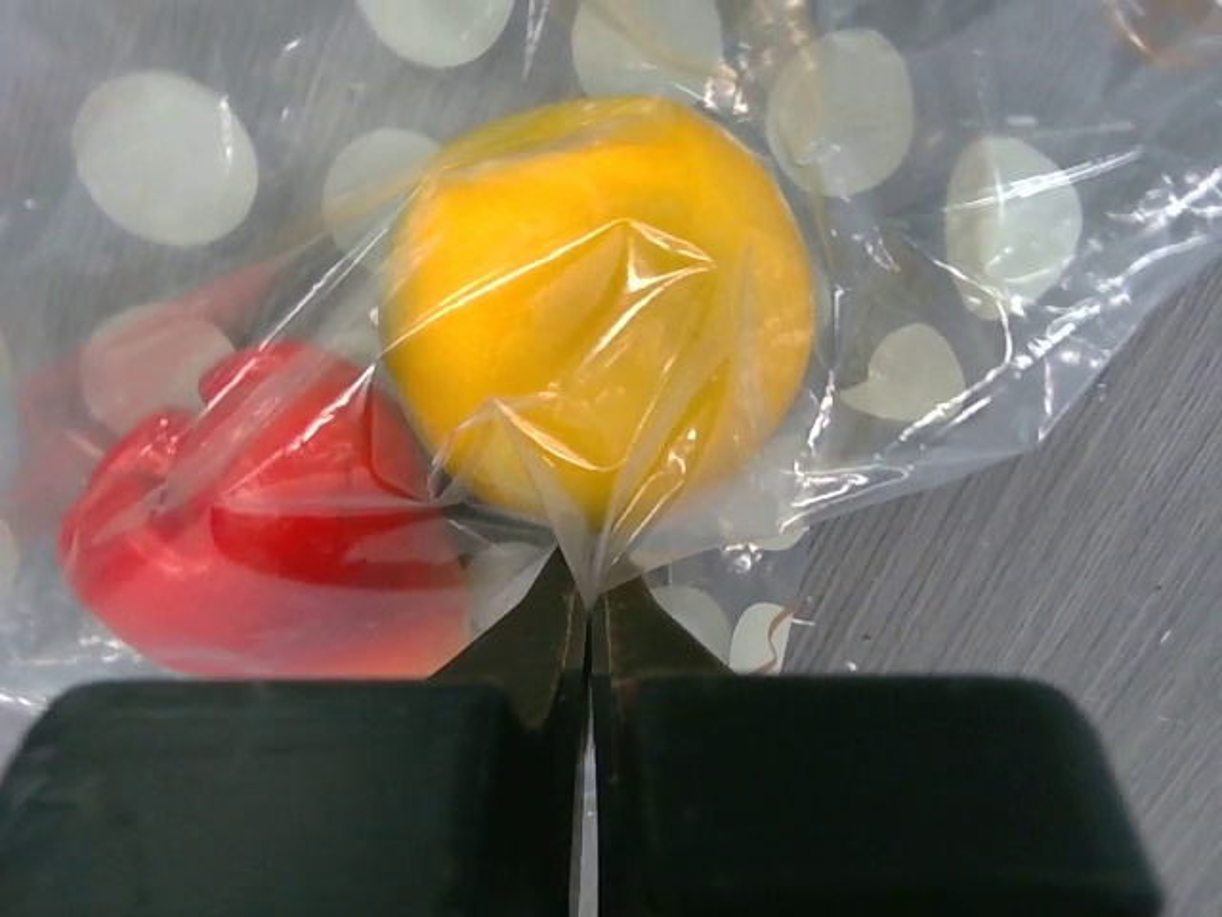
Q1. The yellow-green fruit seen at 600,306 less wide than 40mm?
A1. No.

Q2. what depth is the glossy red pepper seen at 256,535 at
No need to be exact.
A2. 126mm.

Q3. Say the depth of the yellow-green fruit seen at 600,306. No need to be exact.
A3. 118mm.

